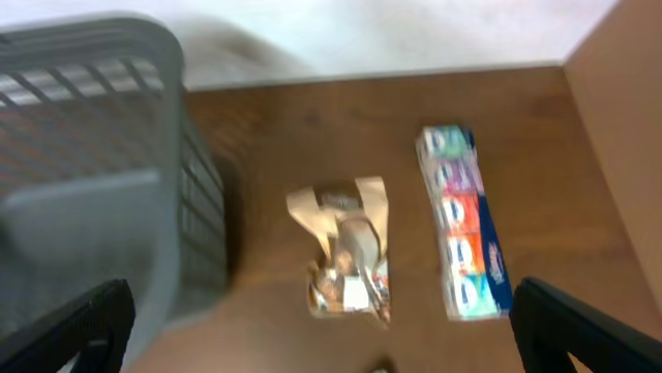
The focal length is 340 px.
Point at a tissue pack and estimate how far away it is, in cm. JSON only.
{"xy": [465, 233], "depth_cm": 43.9}
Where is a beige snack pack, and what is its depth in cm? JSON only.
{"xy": [347, 249], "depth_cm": 45.2}
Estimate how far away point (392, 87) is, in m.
0.60
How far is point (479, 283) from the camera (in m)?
0.42
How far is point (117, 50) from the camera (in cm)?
32.2
